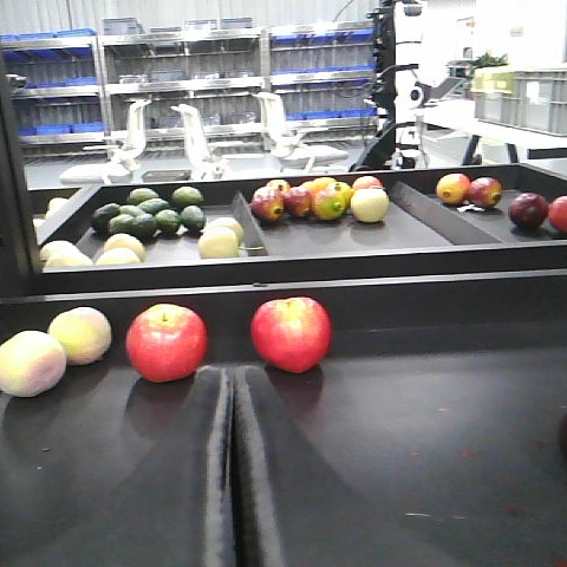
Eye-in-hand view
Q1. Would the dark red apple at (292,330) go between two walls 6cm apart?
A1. No

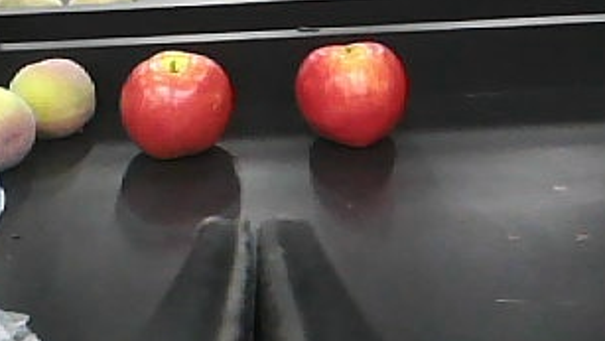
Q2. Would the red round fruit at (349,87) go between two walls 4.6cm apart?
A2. No

